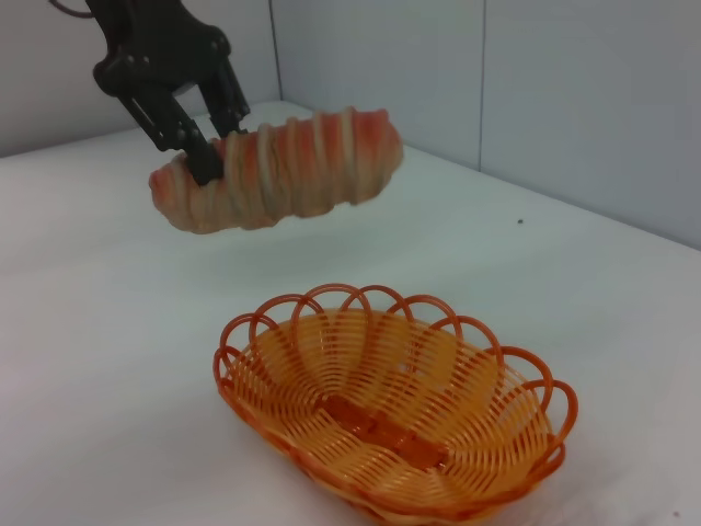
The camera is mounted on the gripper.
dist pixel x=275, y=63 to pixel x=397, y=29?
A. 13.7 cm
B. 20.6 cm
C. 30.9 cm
C. 30.9 cm
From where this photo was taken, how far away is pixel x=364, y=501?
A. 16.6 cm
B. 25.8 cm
B. 25.8 cm
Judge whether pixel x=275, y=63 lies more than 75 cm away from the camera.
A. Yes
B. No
A. Yes
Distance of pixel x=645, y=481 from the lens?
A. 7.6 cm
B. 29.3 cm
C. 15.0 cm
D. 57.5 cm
B. 29.3 cm
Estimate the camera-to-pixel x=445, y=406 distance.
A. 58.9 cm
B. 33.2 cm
B. 33.2 cm
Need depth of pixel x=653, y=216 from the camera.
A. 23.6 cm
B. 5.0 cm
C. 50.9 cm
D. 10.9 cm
C. 50.9 cm
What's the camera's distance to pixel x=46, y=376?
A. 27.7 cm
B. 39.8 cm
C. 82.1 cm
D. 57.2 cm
B. 39.8 cm
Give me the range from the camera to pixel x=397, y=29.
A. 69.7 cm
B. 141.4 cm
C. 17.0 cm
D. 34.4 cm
A. 69.7 cm
